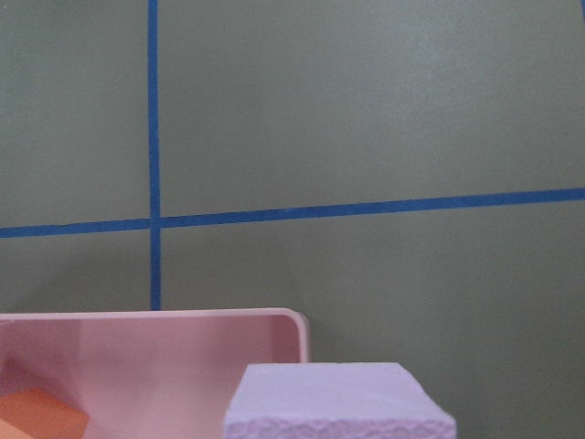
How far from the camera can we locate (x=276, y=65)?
1.305 feet

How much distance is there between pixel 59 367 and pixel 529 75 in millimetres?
490

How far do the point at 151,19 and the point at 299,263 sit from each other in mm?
288

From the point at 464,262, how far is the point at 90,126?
1.221 ft

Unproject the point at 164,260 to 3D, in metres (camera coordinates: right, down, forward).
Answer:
(-0.117, 0.039, 0.387)

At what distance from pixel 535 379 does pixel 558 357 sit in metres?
0.03

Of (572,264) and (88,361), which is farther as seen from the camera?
(88,361)

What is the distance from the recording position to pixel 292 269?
36.9 centimetres

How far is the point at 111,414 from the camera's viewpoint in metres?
0.37

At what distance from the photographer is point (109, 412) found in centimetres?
37.1

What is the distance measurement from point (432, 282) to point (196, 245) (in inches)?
8.24

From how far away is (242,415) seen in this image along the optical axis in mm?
117

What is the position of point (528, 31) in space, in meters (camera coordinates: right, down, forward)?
(0.206, -0.163, 0.366)

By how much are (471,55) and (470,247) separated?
6.67 inches

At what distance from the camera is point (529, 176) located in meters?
0.35

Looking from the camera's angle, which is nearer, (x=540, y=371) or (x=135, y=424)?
(x=540, y=371)

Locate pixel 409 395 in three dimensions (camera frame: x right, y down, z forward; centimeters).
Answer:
(3.6, 5.5, 12.9)

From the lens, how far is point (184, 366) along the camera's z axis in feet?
1.20

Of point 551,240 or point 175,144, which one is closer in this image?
point 551,240

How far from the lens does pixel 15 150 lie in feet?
1.40

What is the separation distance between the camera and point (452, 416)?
1.097 feet
